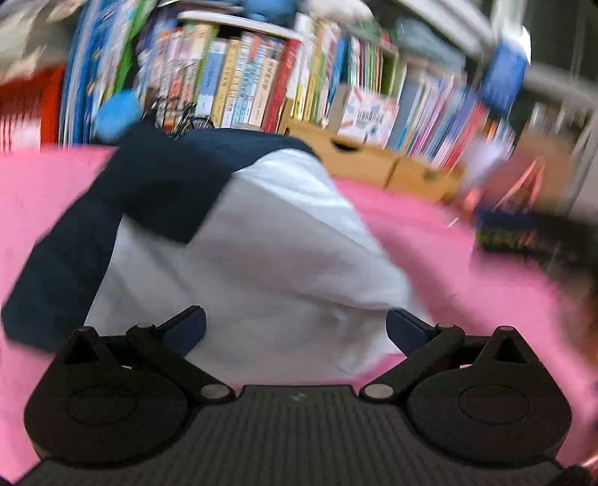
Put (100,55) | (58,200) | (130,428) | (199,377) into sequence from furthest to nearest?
(100,55)
(58,200)
(199,377)
(130,428)

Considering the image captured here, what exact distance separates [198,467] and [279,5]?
533mm

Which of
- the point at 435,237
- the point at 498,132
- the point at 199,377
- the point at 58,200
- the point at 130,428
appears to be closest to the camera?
the point at 130,428

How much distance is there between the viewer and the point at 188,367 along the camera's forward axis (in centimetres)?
6.7

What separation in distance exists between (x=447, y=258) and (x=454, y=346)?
37.6 cm

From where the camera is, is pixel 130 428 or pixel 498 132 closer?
pixel 130 428

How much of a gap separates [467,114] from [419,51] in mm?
211

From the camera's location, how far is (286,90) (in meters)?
0.411

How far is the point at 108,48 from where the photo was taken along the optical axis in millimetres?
258

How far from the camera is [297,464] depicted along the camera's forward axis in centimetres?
3.8

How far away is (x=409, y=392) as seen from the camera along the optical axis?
0.198 ft

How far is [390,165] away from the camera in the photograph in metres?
0.552

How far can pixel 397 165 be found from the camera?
0.555m

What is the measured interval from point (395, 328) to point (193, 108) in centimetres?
44.3

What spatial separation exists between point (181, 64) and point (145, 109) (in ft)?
0.301

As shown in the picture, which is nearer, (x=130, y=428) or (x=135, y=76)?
(x=130, y=428)

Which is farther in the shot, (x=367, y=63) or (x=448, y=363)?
(x=367, y=63)

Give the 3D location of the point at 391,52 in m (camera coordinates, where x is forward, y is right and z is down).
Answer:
(0.476, 0.201, -0.407)

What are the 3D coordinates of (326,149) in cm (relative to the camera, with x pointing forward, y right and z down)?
(48.3, 5.1, -16.7)

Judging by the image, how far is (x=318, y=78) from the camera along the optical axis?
1.544 feet

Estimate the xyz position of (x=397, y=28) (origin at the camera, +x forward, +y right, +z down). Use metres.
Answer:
(0.495, 0.240, -0.516)

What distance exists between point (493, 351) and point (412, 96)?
1.941 feet

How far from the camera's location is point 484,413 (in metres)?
0.042
